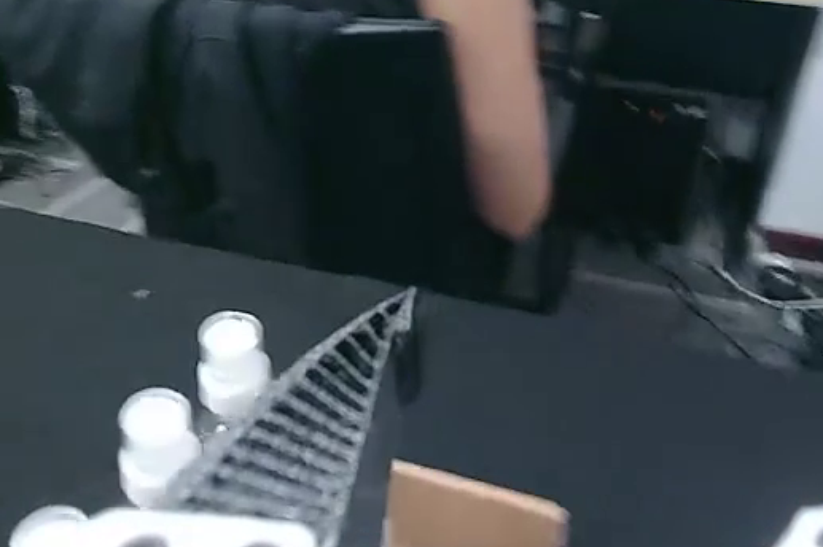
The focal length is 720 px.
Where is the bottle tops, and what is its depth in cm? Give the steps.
Location: (231, 356)
Edges: (198, 366), (271, 366)
Size in the image = 271 - 198 = 73 px
True size ~ 2.6 cm
Depth = focal length * true size / size in the image = 720 * 2.6 / 73 = 25.6 cm
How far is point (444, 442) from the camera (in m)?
0.377
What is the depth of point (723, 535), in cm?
34.0
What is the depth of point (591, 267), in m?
1.614
